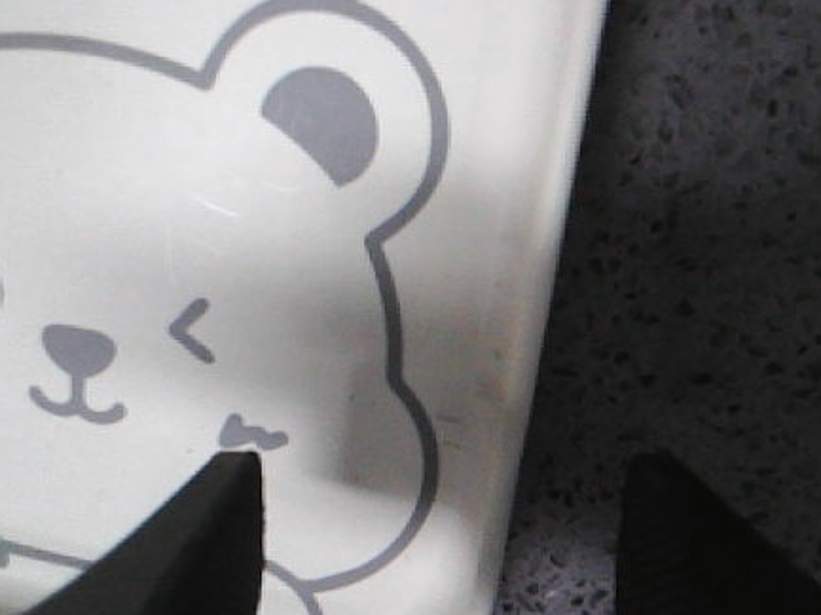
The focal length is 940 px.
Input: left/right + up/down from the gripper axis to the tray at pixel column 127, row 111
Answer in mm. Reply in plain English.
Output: Go 45 millimeters to the left and 47 millimeters up.
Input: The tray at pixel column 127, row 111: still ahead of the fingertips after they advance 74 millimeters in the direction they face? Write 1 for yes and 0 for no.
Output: 0
